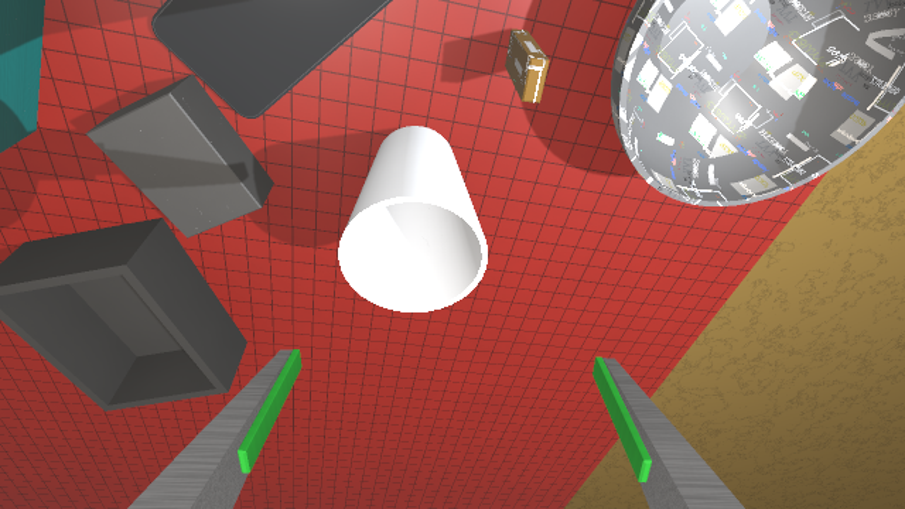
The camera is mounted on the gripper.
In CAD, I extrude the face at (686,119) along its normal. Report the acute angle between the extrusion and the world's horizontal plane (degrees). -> 53
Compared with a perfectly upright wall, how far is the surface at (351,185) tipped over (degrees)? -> 90
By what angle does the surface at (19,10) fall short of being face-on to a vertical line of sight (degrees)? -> 90
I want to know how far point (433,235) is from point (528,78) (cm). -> 11.2
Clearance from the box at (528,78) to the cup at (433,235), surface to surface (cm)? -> 5.2
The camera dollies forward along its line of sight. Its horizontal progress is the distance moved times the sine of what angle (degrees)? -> 39
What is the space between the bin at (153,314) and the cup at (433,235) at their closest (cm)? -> 15.5
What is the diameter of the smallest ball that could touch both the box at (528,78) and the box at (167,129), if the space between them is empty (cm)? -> 17.2
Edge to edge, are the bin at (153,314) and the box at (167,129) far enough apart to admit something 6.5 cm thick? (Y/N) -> N.
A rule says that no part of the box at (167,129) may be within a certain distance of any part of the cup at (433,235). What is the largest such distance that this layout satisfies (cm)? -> 6.9
